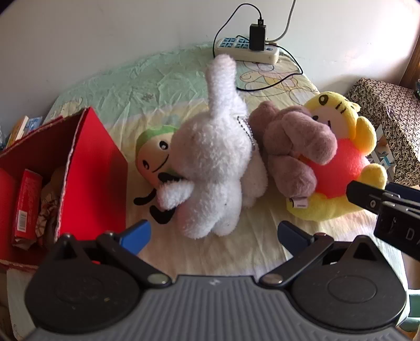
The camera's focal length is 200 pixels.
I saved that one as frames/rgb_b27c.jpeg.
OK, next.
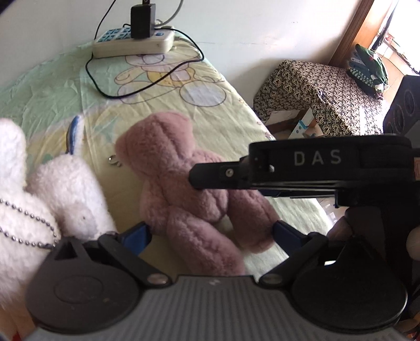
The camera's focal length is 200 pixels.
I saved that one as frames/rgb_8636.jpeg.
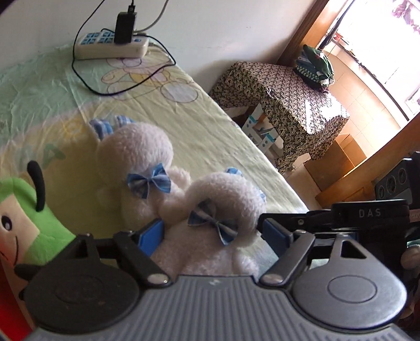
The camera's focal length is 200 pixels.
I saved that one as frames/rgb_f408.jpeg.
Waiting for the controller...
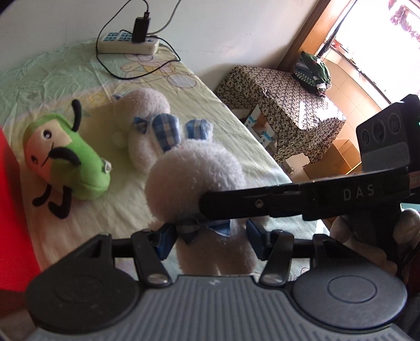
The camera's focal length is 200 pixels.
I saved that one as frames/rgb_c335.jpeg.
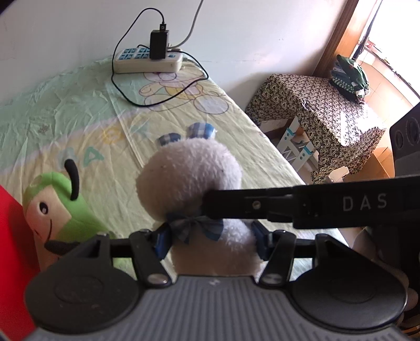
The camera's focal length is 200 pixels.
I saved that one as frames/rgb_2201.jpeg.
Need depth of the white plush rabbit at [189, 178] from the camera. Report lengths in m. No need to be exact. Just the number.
0.11
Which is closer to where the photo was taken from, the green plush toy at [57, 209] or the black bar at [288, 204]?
black bar
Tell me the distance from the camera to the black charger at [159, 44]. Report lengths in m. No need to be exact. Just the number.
0.34
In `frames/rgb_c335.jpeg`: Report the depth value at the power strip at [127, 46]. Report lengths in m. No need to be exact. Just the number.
0.38
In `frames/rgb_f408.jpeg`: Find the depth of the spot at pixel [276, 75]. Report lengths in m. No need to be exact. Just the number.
0.86
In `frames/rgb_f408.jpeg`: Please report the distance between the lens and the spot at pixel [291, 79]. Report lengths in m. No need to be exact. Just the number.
0.91
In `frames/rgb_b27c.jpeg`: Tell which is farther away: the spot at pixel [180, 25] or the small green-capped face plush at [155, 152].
spot at pixel [180, 25]
